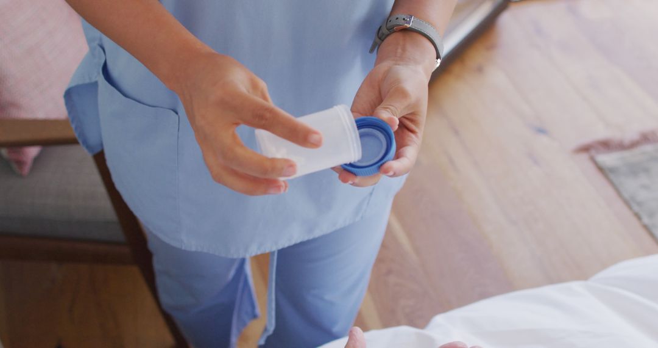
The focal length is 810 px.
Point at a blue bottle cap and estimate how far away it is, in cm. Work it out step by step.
Location: (372, 146)
Opposite edges: (364, 176), (380, 118)
Apparent span = sqrt((380 - 364)**2 + (176 - 118)**2) = 60 px
Real span ~ 4.9 cm
Distance = focal length * real span / apparent span = 810 * 4.9 / 60 = 66.2 cm
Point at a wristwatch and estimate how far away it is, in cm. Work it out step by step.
Location: (409, 25)
Opposite edges: (379, 26), (442, 40)
Apparent span = sqrt((442 - 379)**2 + (40 - 26)**2) = 65 px
Real span ~ 5.8 cm
Distance = focal length * real span / apparent span = 810 * 5.8 / 65 = 72.3 cm
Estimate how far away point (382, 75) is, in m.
0.714
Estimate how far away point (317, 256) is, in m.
0.859
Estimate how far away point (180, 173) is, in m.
0.768
